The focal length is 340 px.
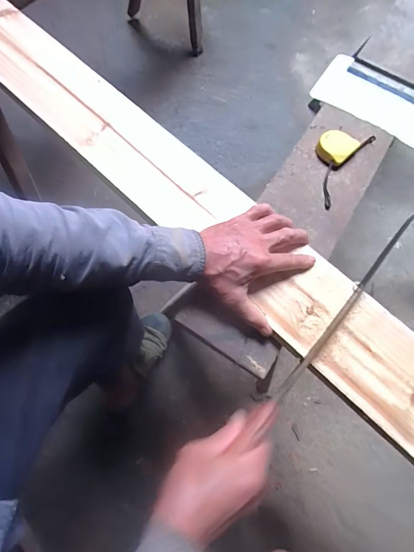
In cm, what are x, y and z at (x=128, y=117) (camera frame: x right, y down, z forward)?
(-12.0, -24.0, 49.7)

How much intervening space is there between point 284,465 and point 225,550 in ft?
0.697

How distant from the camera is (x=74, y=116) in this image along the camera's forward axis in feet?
1.582

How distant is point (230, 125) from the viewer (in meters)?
1.195

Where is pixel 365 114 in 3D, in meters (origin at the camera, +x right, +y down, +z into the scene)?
(0.283, -0.294, 0.632)

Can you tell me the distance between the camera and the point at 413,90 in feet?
2.185

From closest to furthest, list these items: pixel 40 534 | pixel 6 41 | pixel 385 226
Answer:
pixel 6 41 < pixel 40 534 < pixel 385 226

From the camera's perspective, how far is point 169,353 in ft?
2.831

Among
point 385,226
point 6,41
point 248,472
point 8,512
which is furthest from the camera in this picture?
point 385,226

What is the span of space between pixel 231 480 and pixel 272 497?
1.927 feet

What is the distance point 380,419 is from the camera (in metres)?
0.411

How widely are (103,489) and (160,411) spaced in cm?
19.6

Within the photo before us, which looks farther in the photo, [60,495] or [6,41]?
[60,495]

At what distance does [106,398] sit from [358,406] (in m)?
0.608

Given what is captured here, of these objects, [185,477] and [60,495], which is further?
[60,495]

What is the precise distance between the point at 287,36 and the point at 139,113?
4.127 ft

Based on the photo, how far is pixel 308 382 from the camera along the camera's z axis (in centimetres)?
89.6

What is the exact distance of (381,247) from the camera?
109.7 cm

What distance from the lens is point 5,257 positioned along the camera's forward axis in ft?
0.920

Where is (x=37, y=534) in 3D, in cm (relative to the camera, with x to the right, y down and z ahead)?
(-33.9, 51.2, 67.0)

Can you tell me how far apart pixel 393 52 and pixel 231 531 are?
1.054m

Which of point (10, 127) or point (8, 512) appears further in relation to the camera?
point (10, 127)

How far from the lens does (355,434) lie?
856 millimetres
